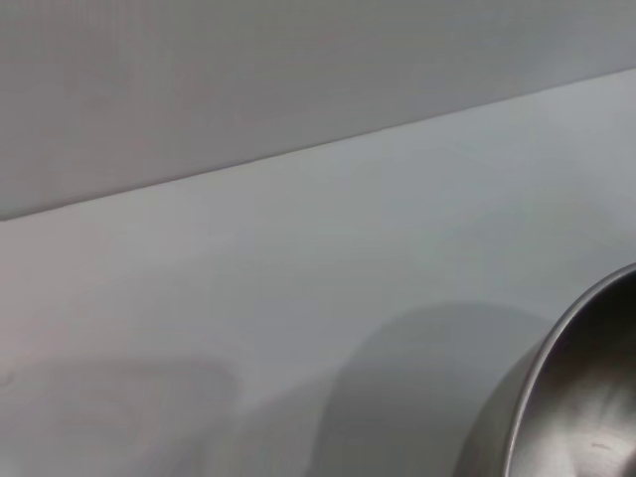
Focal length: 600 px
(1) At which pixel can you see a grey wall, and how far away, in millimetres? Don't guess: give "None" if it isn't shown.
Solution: (249, 79), 316 mm
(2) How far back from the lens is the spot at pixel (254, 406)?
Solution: ~280 mm
